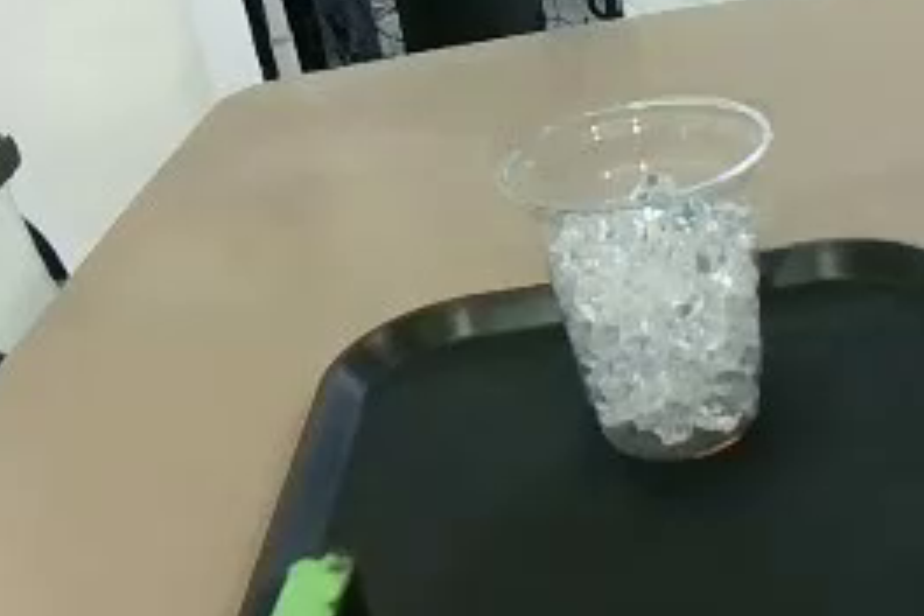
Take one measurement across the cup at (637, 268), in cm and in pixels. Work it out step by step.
True size ≈ 12.7 cm
Endpoints: (637, 103), (637, 456)
Apparent size = 456 - 103 = 353 px
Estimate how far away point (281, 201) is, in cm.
72.9
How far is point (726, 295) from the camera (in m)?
0.406
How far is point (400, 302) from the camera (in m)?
0.584
